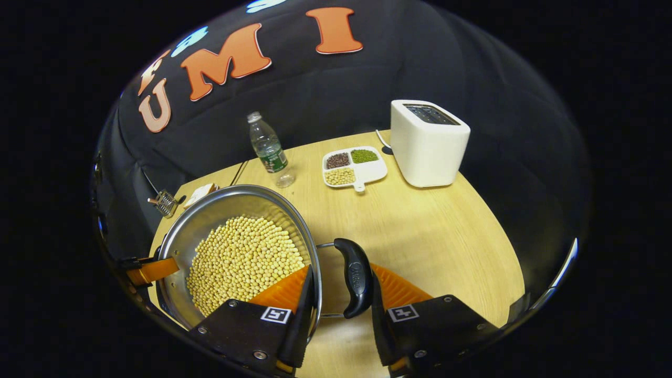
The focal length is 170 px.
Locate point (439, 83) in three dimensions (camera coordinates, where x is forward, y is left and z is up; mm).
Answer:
(415, -391, 476)

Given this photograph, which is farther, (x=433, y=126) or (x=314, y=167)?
(x=314, y=167)

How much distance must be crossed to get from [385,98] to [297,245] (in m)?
0.591

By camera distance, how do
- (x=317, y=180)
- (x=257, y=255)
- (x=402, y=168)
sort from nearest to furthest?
(x=257, y=255) < (x=402, y=168) < (x=317, y=180)

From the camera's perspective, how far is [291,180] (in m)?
0.422

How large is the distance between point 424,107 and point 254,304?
0.456m

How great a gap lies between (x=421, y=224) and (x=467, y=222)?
99 mm

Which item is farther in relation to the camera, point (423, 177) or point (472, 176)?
point (472, 176)

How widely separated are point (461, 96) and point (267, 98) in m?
0.763

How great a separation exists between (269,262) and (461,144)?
1.167 feet

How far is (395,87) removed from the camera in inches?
18.14

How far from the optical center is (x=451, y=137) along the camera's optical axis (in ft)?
0.693

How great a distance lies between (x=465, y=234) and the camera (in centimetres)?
22.9

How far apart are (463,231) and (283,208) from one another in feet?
0.985

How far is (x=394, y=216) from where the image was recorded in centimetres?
29.7

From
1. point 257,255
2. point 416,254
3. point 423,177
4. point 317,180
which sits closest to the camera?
point 257,255

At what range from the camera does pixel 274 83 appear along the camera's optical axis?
41.7 centimetres

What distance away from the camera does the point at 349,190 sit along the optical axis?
14.47 inches

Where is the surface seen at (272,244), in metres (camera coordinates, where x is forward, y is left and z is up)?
(0.203, 0.085, -0.078)

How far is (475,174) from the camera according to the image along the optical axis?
54.9 cm

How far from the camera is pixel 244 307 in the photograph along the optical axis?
2.39 inches

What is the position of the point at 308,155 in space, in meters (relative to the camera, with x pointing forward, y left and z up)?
(0.512, 0.086, 0.134)

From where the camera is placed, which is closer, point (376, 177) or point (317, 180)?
point (376, 177)
